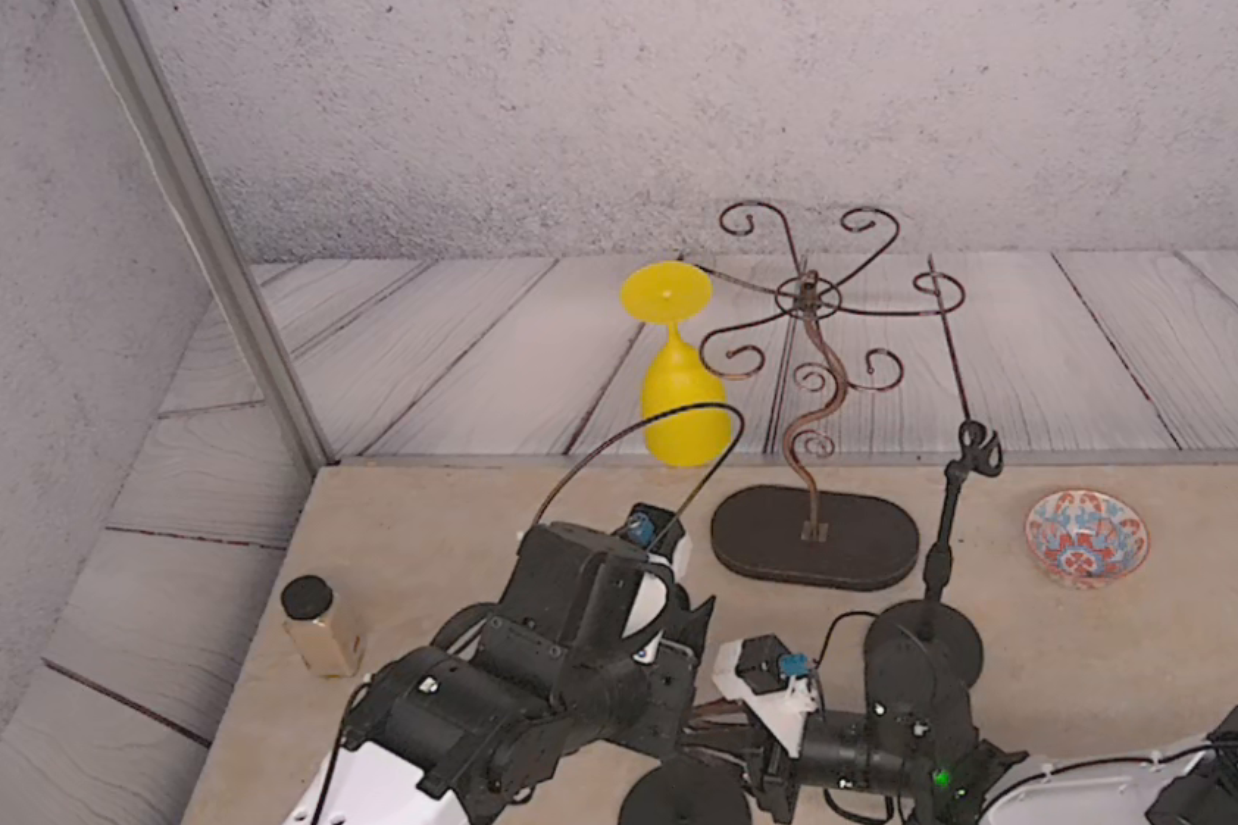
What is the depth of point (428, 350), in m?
1.17
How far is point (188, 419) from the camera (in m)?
1.02
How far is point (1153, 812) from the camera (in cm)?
55.0
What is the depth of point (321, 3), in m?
0.90
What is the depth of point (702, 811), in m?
0.95
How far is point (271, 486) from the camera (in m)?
1.19
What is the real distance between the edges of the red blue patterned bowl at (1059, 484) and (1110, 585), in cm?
11.5
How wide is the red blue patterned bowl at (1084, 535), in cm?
11.4
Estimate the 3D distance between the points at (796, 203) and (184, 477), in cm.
62.0
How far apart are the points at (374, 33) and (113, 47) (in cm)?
20.2
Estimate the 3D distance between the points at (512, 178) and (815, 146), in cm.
27.9
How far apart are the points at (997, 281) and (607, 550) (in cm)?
66.3
